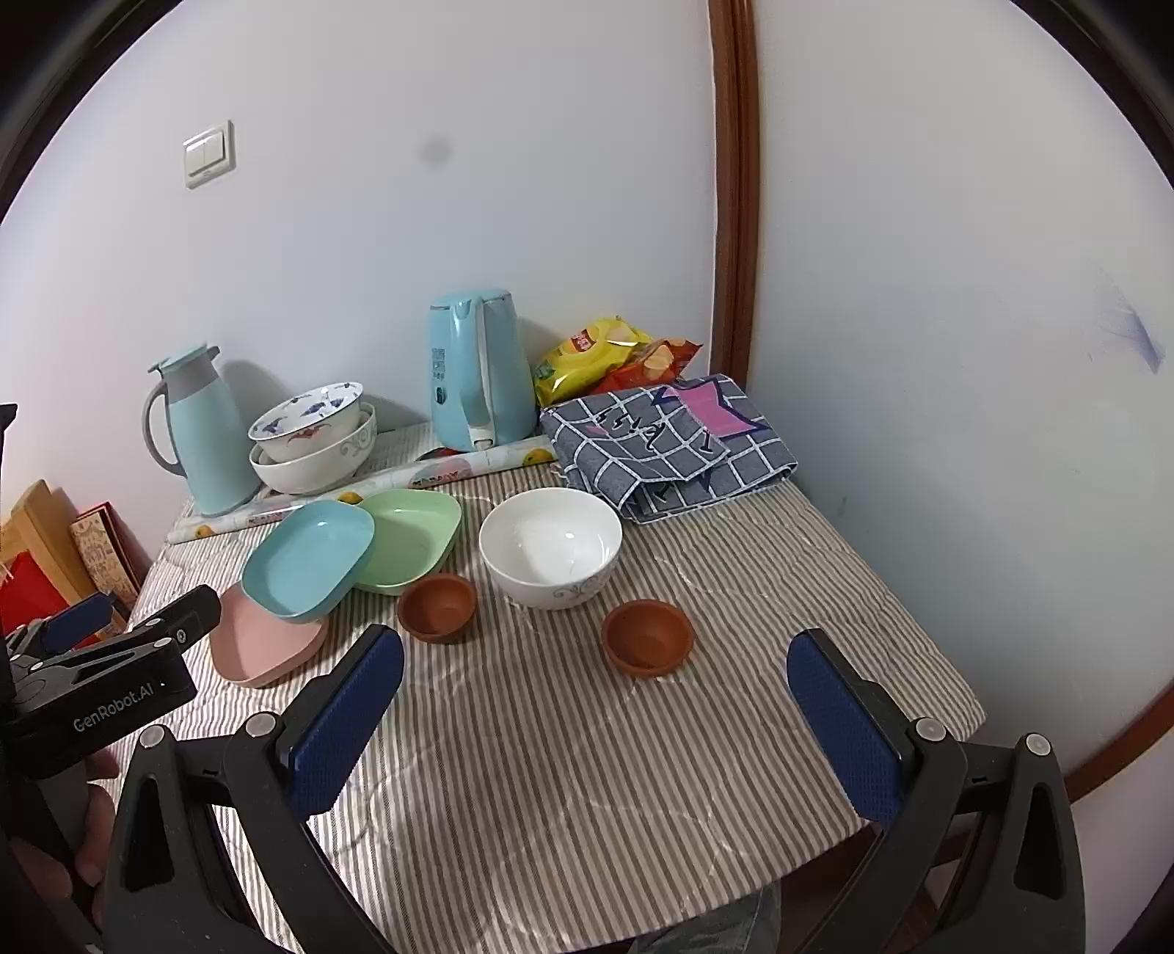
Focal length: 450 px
The distance between the lens and the green plate at <417, 525> is 47.8 centimetres.
Seen from the camera, the white bowl at <548, 544> lies at a depth of 42.4 centimetres.
Comparing the blue plate at <303, 568> with the blue electric kettle at <483, 389>, the object at greater depth is the blue electric kettle.
The Euclidean distance from the white bowl at <548, 544> to the green plate at <417, 525> measures 16.4 centimetres.
